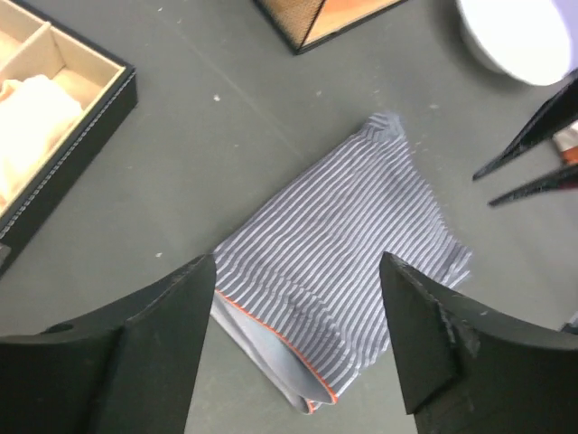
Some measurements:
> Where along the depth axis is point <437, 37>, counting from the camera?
Close to 19.2 inches.
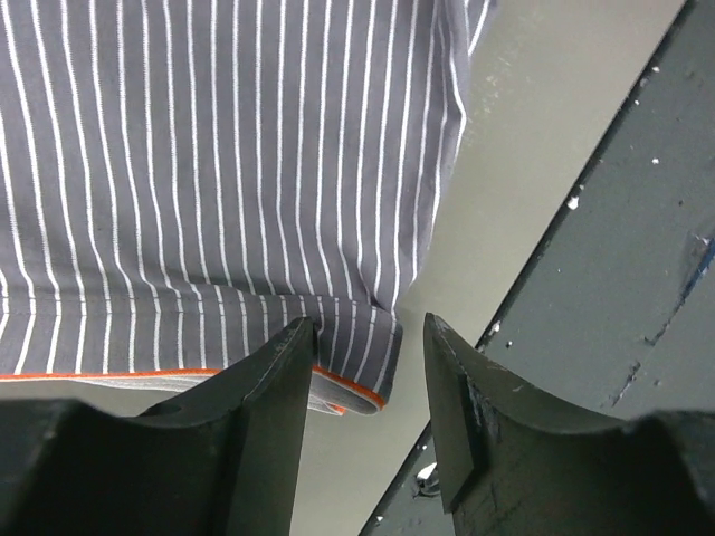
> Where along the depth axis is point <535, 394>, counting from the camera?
Close to 3.2 inches.
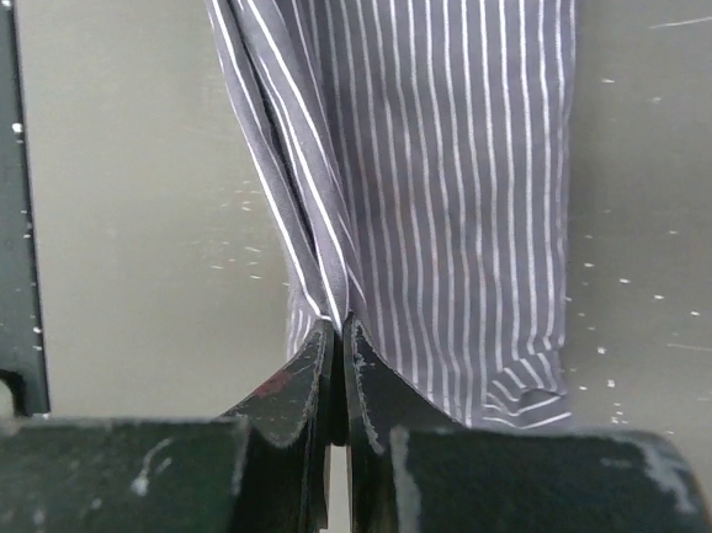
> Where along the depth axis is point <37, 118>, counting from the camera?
Close to 8.7 inches.
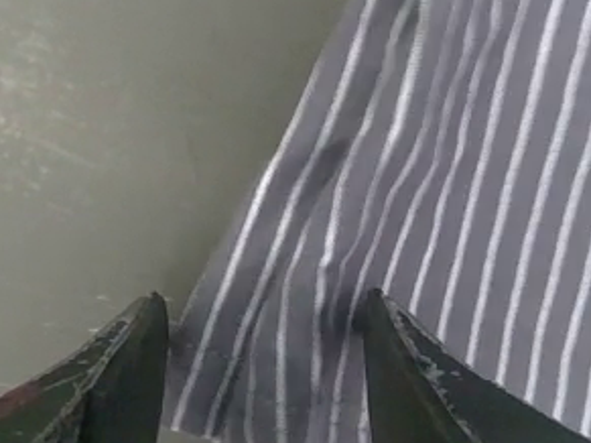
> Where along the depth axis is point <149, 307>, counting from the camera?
Close to 5.3 inches.
